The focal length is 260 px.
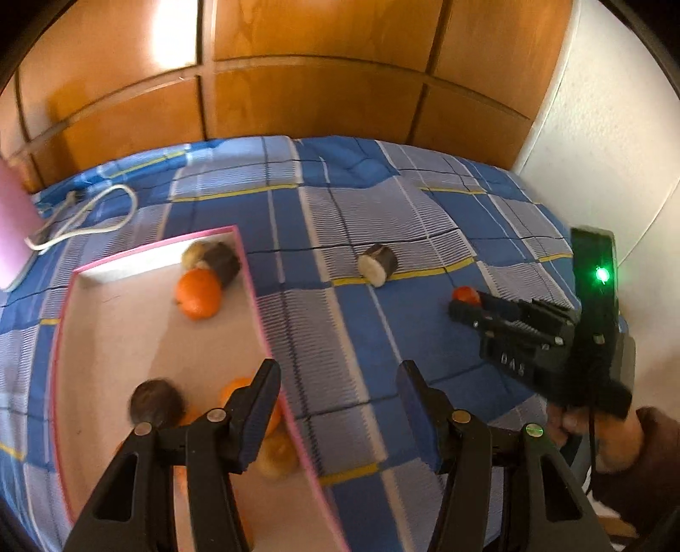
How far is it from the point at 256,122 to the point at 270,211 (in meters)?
0.208

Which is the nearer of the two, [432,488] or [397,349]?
[432,488]

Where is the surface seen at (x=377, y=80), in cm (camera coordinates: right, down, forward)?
(6.8, -36.9, 32.9)

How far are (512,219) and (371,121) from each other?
0.307 metres

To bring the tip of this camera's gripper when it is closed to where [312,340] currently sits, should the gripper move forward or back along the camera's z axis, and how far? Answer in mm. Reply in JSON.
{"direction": "forward", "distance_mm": 65}

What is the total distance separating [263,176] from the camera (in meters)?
0.304

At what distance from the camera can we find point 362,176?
0.340 m

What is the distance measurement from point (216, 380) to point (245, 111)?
394 millimetres

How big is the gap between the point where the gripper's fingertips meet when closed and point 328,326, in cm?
7.6

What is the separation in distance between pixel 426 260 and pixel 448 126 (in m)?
0.387

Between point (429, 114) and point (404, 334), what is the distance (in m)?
0.456

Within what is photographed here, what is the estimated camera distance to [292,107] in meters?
0.341

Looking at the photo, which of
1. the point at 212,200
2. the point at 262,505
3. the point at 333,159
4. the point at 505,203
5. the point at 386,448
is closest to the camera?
the point at 262,505

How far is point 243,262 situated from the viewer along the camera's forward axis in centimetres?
19.5

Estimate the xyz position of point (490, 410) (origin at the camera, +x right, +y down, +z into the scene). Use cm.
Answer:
(12.7, 9.5, 17.4)

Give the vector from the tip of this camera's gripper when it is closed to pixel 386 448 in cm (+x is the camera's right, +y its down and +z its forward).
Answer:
(3.3, 6.8, 2.1)

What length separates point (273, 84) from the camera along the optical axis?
299mm

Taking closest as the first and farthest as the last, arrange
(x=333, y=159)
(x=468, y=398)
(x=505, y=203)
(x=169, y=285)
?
(x=468, y=398) < (x=169, y=285) < (x=333, y=159) < (x=505, y=203)

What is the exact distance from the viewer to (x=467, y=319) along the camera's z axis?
196 mm

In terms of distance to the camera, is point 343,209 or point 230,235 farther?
point 343,209

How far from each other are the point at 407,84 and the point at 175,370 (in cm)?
53.2

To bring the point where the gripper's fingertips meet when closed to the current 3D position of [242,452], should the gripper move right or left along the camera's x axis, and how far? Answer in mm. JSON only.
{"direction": "left", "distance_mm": 28}

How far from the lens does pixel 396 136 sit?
43.6 cm

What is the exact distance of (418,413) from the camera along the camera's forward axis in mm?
83

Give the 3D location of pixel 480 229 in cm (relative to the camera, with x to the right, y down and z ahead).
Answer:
(20.3, -9.4, 32.4)

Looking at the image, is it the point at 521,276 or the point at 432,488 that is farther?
the point at 521,276

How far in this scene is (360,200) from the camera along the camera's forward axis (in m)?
0.314
